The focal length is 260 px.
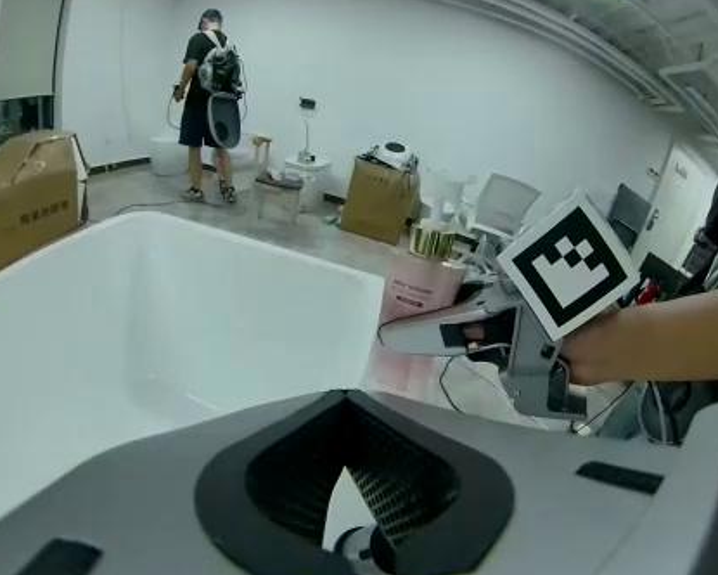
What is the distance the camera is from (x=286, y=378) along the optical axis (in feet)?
1.963

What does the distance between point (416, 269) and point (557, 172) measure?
11.146 ft

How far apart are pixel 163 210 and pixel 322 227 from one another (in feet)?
4.637

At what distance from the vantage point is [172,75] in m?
2.280

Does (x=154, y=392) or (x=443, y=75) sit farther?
(x=443, y=75)

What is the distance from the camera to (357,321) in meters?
0.552

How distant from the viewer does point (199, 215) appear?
1.867 m

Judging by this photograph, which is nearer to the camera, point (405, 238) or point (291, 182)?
point (291, 182)

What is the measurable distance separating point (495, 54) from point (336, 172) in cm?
218.7

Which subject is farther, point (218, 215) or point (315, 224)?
point (315, 224)

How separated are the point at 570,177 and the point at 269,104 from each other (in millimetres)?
3623

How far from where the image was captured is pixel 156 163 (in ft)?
7.673

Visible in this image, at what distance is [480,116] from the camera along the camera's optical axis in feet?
7.531

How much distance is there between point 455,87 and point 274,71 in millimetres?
2028

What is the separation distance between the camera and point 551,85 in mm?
1972

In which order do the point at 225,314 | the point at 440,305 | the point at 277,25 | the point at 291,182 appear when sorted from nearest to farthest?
the point at 440,305 → the point at 225,314 → the point at 291,182 → the point at 277,25

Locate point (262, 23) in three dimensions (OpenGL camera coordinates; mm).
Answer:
(-1062, 2982, -1974)

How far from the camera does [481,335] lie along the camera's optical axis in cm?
18.5

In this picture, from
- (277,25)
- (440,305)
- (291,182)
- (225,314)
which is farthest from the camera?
(277,25)

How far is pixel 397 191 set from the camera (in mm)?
2103

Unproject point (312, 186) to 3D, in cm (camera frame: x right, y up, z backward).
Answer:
(-45.1, 98.6, -239.0)

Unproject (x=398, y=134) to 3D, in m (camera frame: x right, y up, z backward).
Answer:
(0.452, 1.639, -2.520)

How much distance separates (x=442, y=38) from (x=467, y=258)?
227.3 cm
